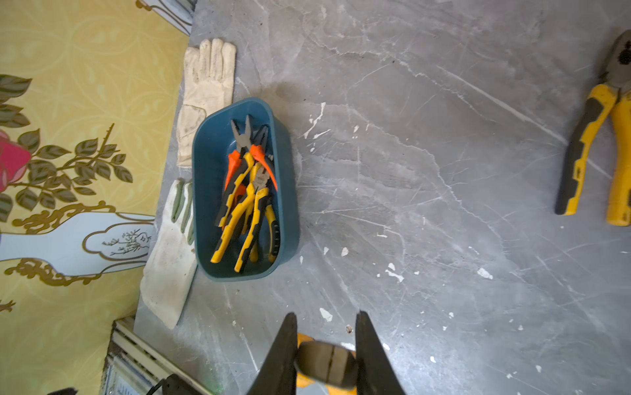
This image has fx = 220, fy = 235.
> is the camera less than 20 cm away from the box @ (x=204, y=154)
no
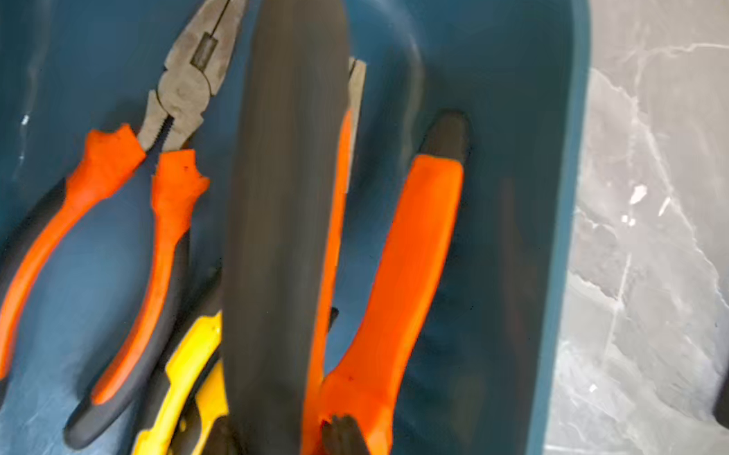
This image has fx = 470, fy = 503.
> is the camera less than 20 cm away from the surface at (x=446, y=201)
yes
